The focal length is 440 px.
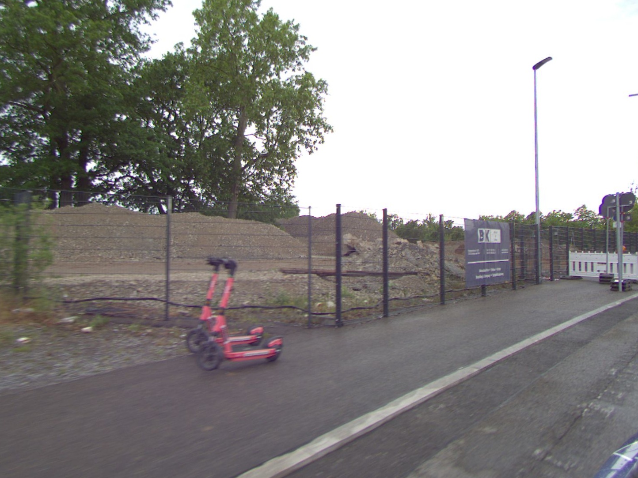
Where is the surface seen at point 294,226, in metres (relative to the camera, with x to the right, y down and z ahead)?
(-2.84, -1.34, 48.53)

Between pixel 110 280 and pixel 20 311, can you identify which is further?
pixel 110 280

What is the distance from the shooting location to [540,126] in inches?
689

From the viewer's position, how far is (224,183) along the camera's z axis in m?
39.7

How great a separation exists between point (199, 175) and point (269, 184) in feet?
28.6

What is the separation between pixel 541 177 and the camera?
1737 centimetres

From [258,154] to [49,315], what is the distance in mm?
28846

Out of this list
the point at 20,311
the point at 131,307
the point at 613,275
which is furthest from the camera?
the point at 613,275

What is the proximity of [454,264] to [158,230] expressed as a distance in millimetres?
15654

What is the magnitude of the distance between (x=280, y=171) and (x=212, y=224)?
13519 mm

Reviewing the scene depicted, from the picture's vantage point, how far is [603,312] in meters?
9.83

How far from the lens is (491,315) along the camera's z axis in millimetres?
8974

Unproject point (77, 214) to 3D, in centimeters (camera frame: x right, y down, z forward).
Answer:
(-1256, -122, 2171)

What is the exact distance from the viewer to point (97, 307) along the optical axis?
7606mm

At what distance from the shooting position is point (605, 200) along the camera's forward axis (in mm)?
14830

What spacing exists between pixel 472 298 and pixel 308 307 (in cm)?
469

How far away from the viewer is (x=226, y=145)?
109 ft

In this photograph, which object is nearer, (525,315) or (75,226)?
(525,315)

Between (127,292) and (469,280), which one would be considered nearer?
(127,292)

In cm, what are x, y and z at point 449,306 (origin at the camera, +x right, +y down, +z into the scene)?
(289, 145, 1019)

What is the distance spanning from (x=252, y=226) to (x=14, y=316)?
72.5ft

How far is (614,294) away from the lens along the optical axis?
1286cm

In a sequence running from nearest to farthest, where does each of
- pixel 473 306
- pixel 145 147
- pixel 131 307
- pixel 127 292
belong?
1. pixel 131 307
2. pixel 127 292
3. pixel 473 306
4. pixel 145 147
